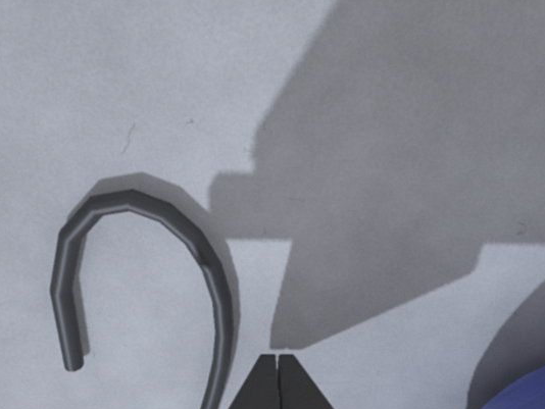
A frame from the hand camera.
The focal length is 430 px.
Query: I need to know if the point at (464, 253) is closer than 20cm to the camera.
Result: Yes.
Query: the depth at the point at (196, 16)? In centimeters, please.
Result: I'd say 9.2cm.
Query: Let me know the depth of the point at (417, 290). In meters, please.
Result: About 0.131m.
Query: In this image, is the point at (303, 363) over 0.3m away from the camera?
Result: No.
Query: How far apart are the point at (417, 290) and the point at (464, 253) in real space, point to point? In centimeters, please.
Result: I'd say 1.8cm.
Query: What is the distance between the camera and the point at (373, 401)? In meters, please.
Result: Somewhere near 0.155m.
